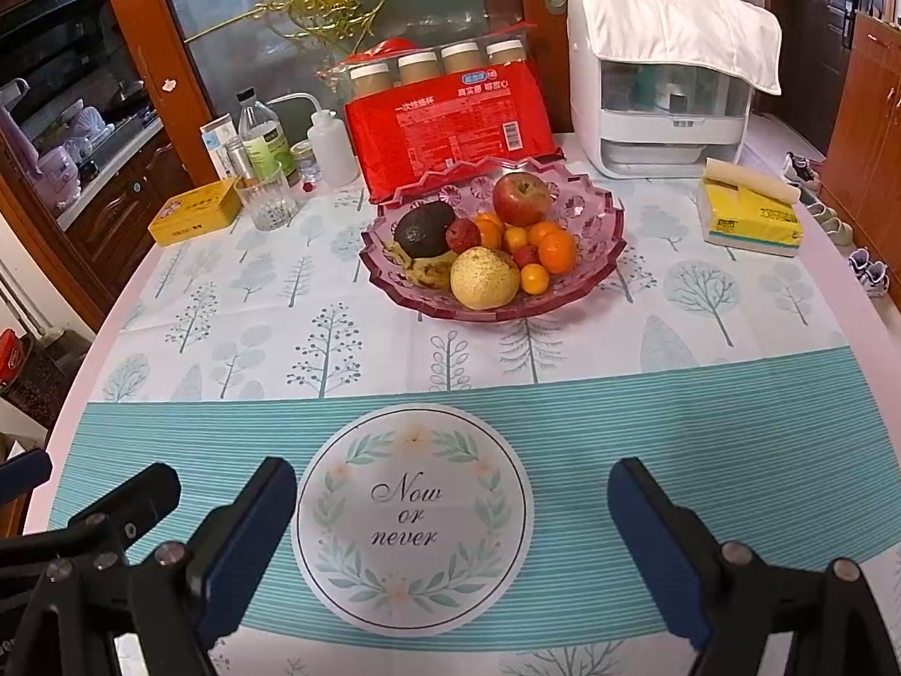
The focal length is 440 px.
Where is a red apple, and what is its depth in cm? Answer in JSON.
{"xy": [519, 199], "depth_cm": 45.1}
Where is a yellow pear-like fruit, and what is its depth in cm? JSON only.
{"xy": [484, 276], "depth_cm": 39.5}
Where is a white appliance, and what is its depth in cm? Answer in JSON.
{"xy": [670, 57], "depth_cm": 38.9}
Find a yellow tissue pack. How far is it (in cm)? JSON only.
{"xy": [737, 215], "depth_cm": 42.6}
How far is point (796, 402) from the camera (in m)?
0.323
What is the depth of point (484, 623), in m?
0.269
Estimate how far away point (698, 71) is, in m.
0.427
